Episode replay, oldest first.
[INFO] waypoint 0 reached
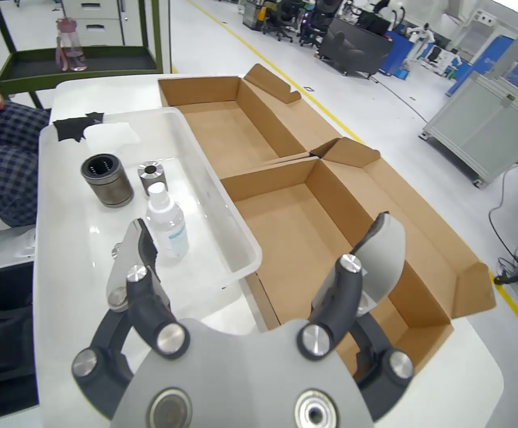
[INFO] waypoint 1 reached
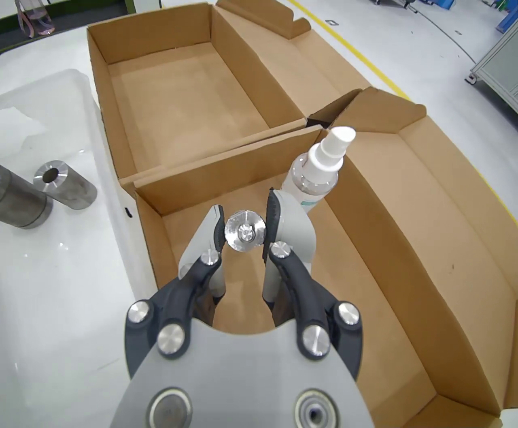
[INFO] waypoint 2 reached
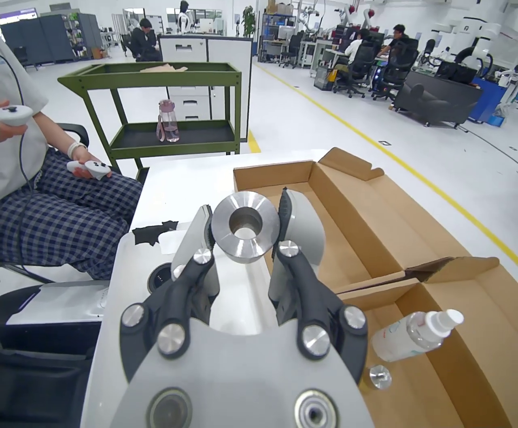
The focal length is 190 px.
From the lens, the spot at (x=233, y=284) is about 33 cm away.
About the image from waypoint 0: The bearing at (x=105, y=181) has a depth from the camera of 26 cm.
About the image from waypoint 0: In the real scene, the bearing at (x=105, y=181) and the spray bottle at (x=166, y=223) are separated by 13 cm, point to point.
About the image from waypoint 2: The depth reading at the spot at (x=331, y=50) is 381 cm.
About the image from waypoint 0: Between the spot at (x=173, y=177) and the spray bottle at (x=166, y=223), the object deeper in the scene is the spot at (x=173, y=177).
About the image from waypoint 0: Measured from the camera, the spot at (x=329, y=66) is 327 cm away.
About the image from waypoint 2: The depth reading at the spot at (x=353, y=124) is 261 cm.
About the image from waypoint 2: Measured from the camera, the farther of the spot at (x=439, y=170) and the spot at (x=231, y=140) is the spot at (x=439, y=170).
